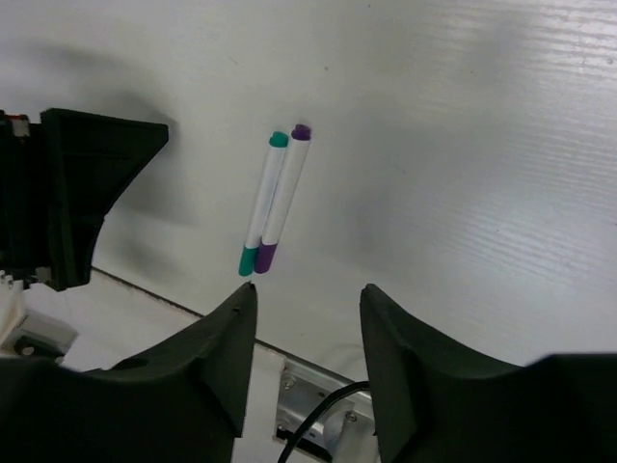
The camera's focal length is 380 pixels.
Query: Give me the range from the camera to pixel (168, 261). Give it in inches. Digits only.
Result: 13.9
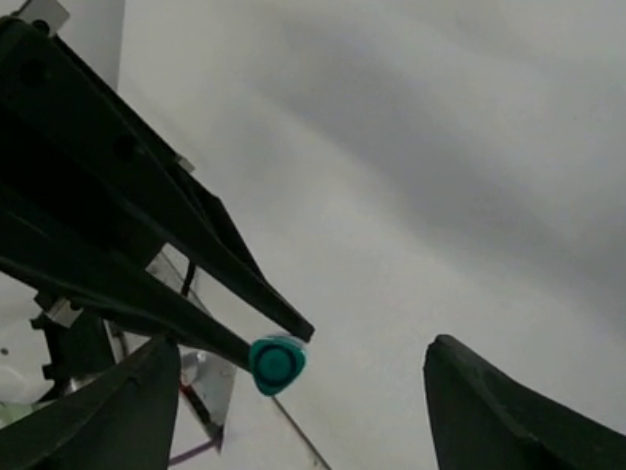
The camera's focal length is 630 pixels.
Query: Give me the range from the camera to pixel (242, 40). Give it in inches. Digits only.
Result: 21.0
